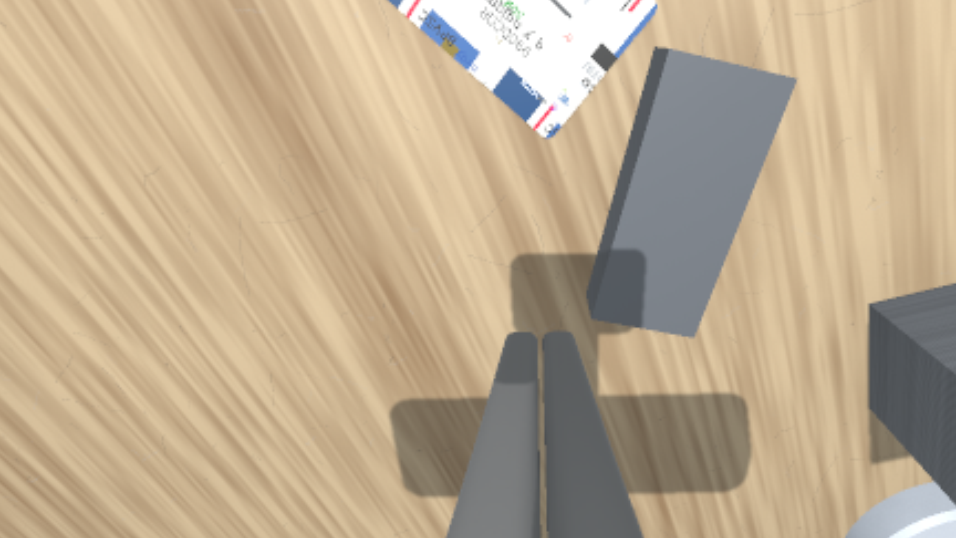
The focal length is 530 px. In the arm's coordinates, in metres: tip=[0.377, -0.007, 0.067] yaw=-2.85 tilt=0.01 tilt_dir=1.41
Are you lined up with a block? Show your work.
Block: pixel (682, 189)
Where the gripper would land: (538, 221)
Error right in the picture ≈ 0.047 m
Error up in the picture ≈ 0.017 m
Picture right, in the arm's axes = (cos(yaw), sin(yaw)) = (cos(-2.85), sin(-2.85)) = (-0.958, -0.287)
Picture up, in the arm's axes = (-sin(yaw), cos(yaw)) = (0.287, -0.958)
Move = error right * picture right + error up * picture up = 0.047 * (-0.958, -0.287) + 0.017 * (0.287, -0.958) = (-0.040, -0.030) m
New position = tip + move = (0.377, -0.007) + (-0.040, -0.030) = (0.337, -0.037) m
Length of the move = sqrt((-0.040)^2 + (-0.030)^2) = 0.050 m
Lined up (within 0.02 m)? 0.050 >= 0.02, so no
